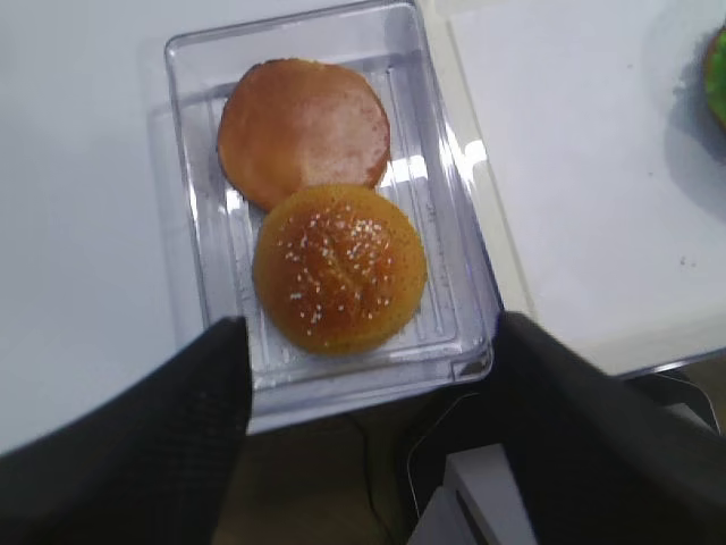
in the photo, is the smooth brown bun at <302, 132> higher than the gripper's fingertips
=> yes
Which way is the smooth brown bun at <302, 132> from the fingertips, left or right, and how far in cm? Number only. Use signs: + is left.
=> 3.3
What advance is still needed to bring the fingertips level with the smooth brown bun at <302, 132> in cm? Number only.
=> 20.5
